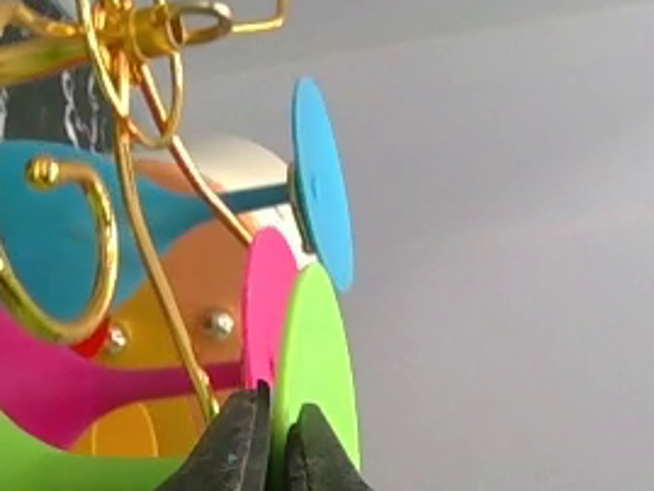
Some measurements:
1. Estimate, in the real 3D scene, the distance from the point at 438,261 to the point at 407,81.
211 mm
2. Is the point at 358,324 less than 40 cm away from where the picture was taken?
no
